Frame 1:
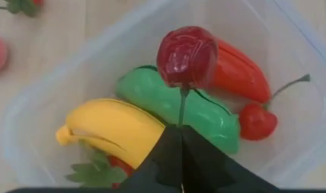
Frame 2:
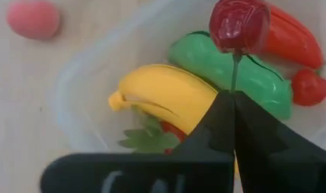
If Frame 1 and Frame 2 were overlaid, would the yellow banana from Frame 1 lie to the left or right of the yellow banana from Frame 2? left
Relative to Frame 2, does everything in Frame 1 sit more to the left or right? left
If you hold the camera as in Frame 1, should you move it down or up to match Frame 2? down
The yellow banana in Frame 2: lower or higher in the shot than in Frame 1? higher
